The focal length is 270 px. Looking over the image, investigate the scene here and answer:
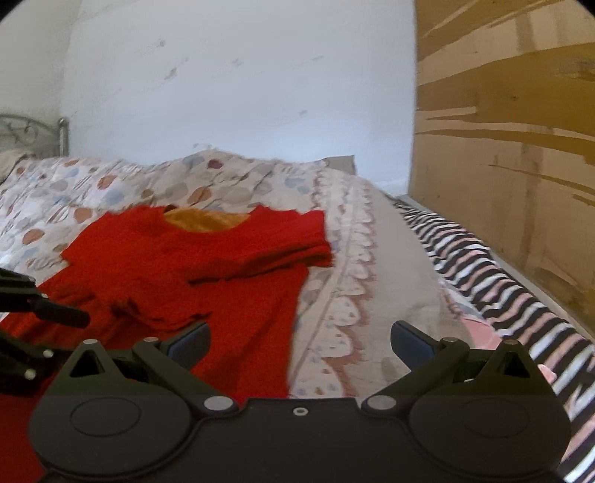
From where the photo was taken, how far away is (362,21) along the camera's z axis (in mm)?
1103

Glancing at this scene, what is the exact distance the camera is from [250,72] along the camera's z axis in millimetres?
1243

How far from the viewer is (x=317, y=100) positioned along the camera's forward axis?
1.301 meters

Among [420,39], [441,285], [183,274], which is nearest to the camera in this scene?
[183,274]

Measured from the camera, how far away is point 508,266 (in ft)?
1.871

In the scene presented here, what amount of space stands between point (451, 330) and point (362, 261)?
16.4 cm

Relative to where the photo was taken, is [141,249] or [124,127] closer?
[141,249]

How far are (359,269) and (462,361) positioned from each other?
284mm

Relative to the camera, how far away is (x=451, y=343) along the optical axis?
84 mm

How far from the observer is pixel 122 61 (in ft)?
3.788

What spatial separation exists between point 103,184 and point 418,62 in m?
1.551

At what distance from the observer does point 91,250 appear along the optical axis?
12.09 inches

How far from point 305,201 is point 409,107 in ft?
3.777

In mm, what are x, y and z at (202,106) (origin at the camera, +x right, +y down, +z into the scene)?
(-543, -823, 1309)

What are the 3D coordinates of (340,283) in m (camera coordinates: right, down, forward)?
(0.047, 0.033, 0.319)

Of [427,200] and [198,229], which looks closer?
[198,229]

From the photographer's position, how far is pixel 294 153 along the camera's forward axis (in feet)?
4.640

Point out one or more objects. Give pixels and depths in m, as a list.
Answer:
- striped sheet (502,282): 0.358 m
- patterned bedcover (346,297): 0.290 m
- wooden panel (513,149): 0.572 m
- white wall (242,82): 1.264 m
